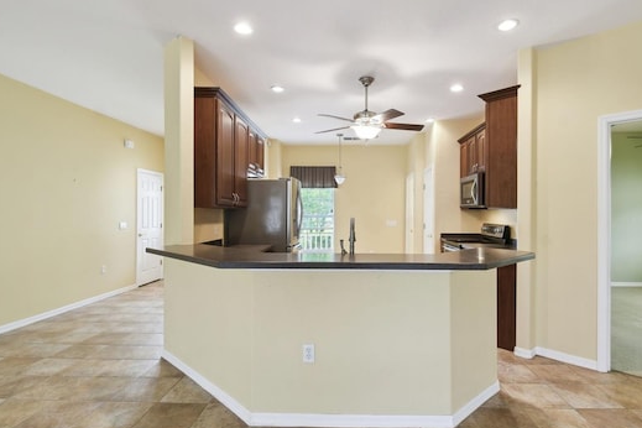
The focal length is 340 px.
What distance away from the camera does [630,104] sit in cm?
252

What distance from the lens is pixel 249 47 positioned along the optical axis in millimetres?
3168

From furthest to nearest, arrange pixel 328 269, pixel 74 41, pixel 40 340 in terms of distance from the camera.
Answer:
1. pixel 40 340
2. pixel 74 41
3. pixel 328 269

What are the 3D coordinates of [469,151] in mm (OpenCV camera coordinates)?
(2152, -898, 4651)

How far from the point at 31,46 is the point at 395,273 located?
384 centimetres

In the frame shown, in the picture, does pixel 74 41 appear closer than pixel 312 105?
Yes

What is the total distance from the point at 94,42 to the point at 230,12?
4.66 feet

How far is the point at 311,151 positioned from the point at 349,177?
105 centimetres

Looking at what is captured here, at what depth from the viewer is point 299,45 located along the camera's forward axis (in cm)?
308

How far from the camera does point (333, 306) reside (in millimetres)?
2096

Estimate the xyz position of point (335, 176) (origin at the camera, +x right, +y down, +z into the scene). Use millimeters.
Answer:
(343, -782, 6971)

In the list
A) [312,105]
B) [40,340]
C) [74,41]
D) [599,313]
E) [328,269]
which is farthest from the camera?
[312,105]

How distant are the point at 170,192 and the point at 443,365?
2.64 m

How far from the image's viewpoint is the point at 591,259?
2675 millimetres

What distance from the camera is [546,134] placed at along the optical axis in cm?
292

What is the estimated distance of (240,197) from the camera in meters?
3.96

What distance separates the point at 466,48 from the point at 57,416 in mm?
4265

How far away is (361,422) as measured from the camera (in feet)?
6.73

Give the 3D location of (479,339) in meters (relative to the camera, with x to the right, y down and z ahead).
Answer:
(1.10, 0.87, 2.22)

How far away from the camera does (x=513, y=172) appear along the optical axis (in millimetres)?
3179

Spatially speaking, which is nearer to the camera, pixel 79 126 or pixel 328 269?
pixel 328 269

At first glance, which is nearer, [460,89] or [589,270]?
[589,270]

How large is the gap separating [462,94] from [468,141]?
798 millimetres
